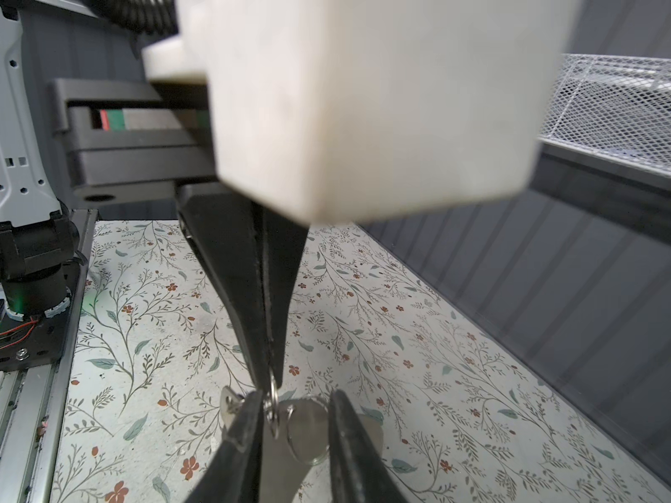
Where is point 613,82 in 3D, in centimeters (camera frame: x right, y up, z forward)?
(35.4, 20.5, 41.4)

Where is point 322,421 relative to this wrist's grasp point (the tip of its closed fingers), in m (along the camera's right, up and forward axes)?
(0.008, -0.018, 0.025)

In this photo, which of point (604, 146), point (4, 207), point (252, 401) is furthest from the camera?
point (604, 146)

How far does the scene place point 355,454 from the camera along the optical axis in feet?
0.23

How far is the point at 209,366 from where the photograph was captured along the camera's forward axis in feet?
1.23

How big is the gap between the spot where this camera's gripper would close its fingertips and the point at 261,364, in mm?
20

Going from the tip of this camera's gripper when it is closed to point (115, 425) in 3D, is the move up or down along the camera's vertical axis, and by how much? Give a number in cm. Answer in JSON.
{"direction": "down", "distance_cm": 13.1}

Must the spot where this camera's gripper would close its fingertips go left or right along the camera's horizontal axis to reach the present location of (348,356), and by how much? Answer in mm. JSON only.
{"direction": "right", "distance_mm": 32}

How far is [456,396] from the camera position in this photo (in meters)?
0.48

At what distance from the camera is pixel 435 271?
781 millimetres

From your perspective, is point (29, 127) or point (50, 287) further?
point (50, 287)

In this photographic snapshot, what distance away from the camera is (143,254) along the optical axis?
515 millimetres

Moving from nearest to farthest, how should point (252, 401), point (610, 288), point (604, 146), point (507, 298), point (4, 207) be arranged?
1. point (252, 401)
2. point (4, 207)
3. point (604, 146)
4. point (610, 288)
5. point (507, 298)

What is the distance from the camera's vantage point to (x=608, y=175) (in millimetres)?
517

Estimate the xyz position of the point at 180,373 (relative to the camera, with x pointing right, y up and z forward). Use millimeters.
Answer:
(-206, -151, 353)

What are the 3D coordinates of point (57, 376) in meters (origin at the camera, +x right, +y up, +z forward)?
(-0.334, -0.141, 0.299)

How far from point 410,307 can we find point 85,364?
0.58 meters

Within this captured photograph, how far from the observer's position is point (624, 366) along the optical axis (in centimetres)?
52.3

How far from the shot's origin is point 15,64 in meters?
0.24

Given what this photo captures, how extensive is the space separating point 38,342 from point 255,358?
412 mm

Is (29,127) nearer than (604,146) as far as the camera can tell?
Yes

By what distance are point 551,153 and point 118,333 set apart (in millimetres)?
780

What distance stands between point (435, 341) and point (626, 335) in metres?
0.28

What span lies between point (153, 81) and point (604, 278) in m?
0.68

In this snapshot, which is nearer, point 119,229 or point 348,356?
point 348,356

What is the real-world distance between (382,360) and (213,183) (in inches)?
18.26

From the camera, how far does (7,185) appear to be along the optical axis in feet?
0.84
